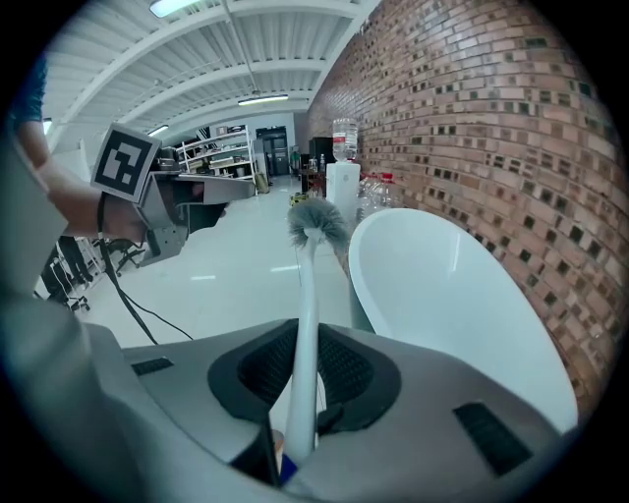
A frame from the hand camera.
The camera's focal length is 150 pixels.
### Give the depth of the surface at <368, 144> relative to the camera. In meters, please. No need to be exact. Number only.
1.3

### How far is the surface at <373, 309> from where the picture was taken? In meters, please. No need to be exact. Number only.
0.3

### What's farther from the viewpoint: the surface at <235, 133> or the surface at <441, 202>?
surface at <235, 133>

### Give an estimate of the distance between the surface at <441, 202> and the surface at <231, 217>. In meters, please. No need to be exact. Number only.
3.2

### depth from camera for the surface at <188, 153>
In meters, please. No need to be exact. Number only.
3.5

